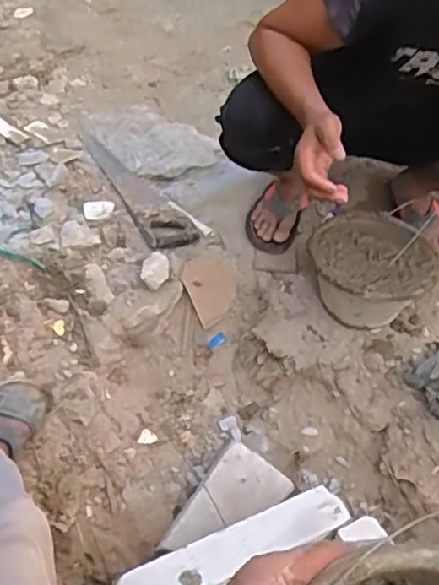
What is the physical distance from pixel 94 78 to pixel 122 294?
0.799 m

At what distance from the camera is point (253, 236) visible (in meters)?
1.450

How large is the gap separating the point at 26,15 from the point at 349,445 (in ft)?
5.794

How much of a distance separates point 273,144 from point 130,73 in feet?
2.938

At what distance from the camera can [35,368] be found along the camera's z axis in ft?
3.943

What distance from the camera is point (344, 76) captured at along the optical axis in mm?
1176

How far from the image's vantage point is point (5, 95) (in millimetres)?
1668

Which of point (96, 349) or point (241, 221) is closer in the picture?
point (96, 349)

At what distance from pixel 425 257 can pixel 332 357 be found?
0.277m

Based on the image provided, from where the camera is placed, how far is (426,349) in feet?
4.111

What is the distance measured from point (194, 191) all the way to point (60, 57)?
0.731 metres

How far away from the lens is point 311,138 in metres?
0.904

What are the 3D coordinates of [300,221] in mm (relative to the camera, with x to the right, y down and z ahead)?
(194, -169, 1486)

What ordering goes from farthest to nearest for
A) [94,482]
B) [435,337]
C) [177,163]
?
[177,163] → [435,337] → [94,482]

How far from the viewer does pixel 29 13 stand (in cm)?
212.4

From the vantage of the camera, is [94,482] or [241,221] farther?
[241,221]

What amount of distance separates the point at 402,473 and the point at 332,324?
12.78 inches

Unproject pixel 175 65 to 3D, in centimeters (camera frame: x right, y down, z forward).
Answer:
(-13.6, -69.7, 191.0)

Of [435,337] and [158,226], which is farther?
[158,226]

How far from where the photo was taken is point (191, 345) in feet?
4.548

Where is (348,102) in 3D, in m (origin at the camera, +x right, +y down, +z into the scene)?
(0.252, -0.372, 1.217)

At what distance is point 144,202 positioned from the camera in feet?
4.915

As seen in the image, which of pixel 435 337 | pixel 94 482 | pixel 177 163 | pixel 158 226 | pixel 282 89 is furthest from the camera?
pixel 177 163
